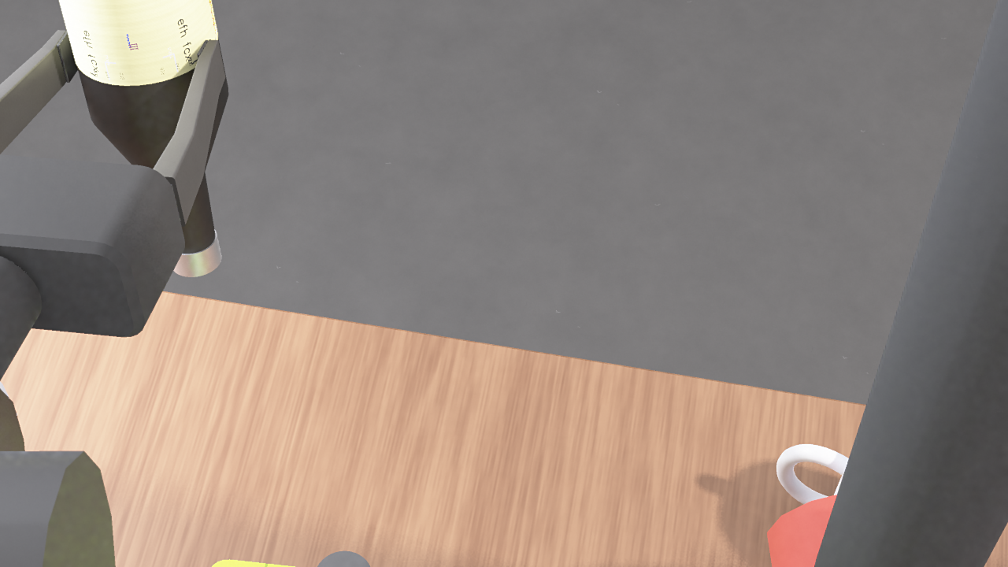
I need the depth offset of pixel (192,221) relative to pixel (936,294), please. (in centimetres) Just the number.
40.1
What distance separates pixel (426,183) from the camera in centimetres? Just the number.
191.8
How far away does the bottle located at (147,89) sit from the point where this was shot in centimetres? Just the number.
88.2
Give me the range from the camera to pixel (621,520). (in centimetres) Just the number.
101.7
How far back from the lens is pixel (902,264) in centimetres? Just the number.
187.1
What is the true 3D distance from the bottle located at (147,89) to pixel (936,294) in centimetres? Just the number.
46.5
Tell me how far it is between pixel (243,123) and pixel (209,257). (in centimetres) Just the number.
99.0
